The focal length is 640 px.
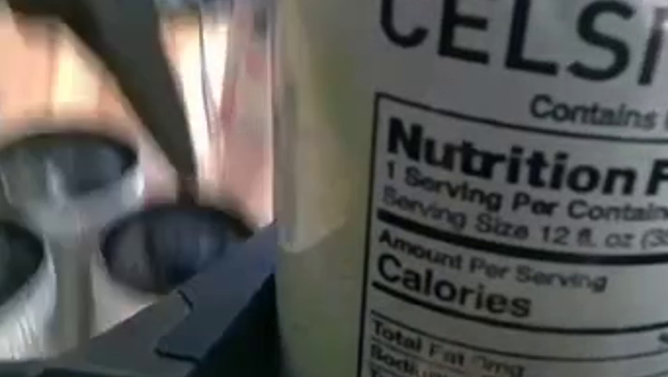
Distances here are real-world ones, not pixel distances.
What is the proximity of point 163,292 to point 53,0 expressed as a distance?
0.315ft

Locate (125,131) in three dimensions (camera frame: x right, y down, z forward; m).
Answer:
(-0.084, -0.024, 0.271)

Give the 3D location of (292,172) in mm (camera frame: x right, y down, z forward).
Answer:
(-4, -2, 64)

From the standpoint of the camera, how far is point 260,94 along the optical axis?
1.193 ft

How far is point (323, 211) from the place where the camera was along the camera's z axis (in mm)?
62

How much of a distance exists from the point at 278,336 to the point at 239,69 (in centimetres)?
30.8

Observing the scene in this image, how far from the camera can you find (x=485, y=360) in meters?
0.057

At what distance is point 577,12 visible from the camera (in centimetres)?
4.3

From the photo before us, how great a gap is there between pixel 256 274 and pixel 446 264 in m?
0.030

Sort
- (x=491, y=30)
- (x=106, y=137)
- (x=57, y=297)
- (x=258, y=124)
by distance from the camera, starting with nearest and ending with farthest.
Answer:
(x=491, y=30), (x=57, y=297), (x=106, y=137), (x=258, y=124)

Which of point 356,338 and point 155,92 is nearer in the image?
point 356,338

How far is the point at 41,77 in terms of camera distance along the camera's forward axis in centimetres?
55.1

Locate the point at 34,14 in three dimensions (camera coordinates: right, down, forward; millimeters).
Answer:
(-75, -44, 166)

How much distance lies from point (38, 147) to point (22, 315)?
0.077 metres

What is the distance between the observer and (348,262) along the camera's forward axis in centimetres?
6.2

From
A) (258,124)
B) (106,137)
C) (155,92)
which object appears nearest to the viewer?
(155,92)

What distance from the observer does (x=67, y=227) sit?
233mm

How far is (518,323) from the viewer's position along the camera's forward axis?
55 mm

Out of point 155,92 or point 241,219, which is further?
point 241,219

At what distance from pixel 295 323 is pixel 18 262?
17.1cm

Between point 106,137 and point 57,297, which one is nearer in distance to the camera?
point 57,297

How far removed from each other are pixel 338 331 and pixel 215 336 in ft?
0.039

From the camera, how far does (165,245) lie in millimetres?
230
